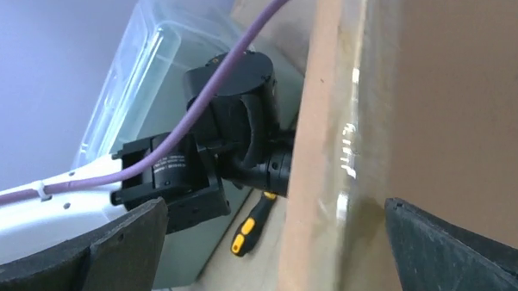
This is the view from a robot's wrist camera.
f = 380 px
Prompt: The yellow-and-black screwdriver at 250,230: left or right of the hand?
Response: Left

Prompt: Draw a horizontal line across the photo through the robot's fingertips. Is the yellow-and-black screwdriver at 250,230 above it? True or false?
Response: False

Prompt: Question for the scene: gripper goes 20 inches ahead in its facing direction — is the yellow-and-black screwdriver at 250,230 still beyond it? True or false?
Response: False

